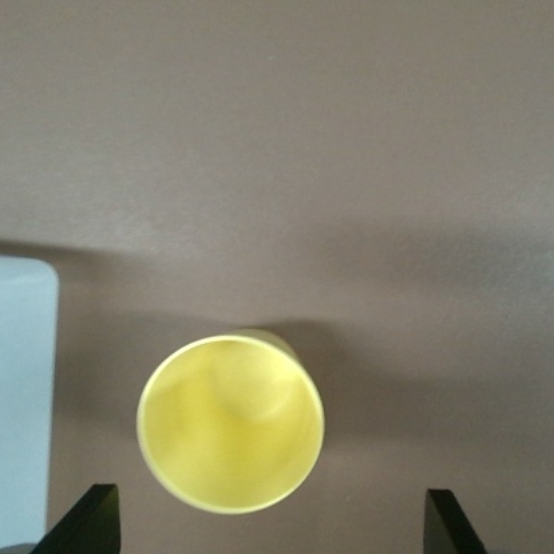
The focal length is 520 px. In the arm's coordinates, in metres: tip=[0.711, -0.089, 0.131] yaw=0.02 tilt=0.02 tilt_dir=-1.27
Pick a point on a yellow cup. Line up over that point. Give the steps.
Yellow cup: pixel (230, 419)
Where the gripper would land: (285, 407)
Error right in the picture ≈ -0.031 m
Error up in the picture ≈ -0.006 m
Picture right, in the arm's axes = (cos(yaw), sin(yaw)) = (cos(0.02), sin(0.02)) = (1.000, 0.020)
Picture up, in the arm's axes = (-sin(yaw), cos(yaw)) = (-0.020, 1.000)
Move = error right × picture right + error up × picture up = -0.031 × (1.000, 0.020) + (-0.006) × (-0.020, 1.000) = (-0.031, -0.007) m
New position = tip + move = (0.711, -0.089) + (-0.031, -0.007) = (0.680, -0.096) m
Length of the move = √((-0.031)² + (-0.007)²) = 0.032 m
Already lined up (within 0.02 m)? 0.032 ≥ 0.02, so no
